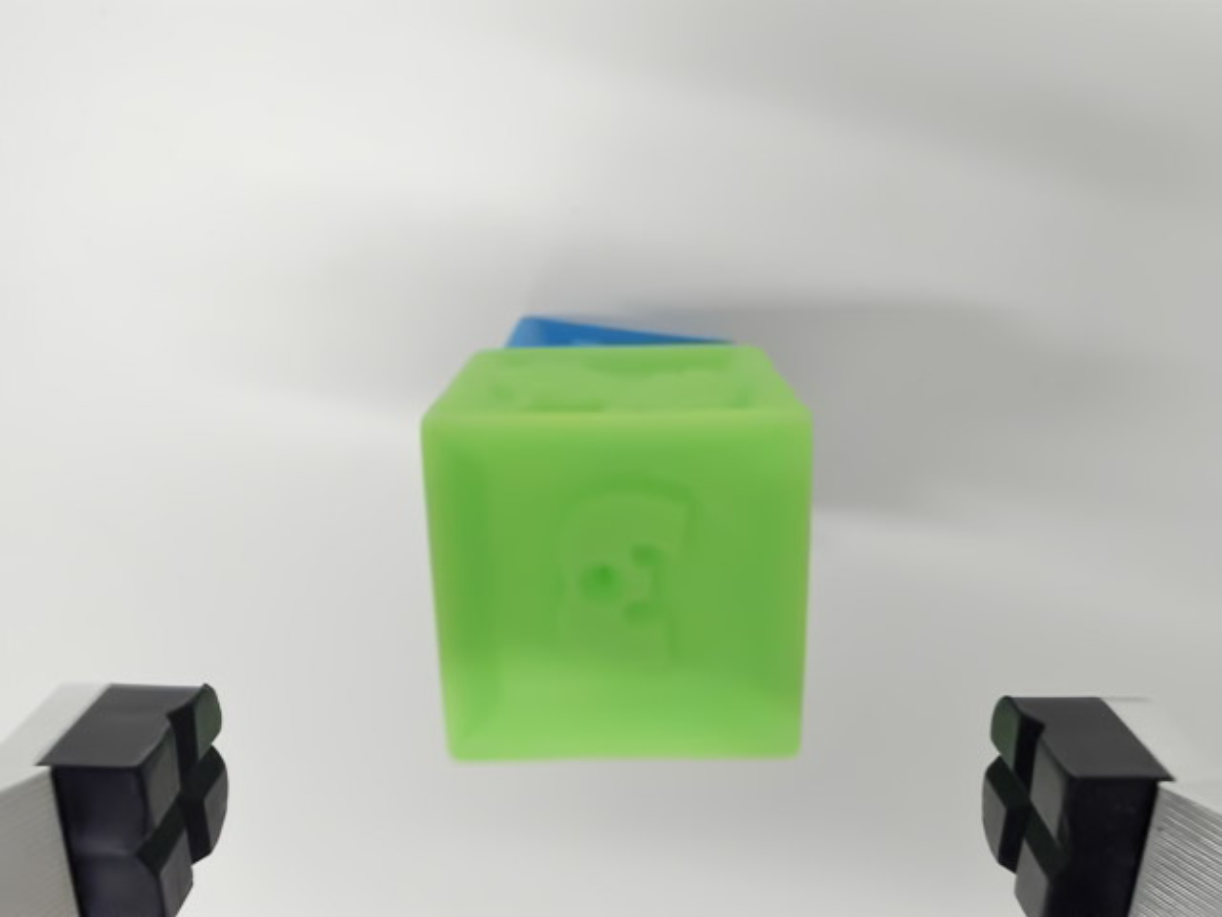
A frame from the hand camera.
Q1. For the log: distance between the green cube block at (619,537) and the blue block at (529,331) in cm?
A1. 10

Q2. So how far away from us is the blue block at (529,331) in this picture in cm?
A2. 23

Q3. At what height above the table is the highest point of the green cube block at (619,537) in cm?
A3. 10

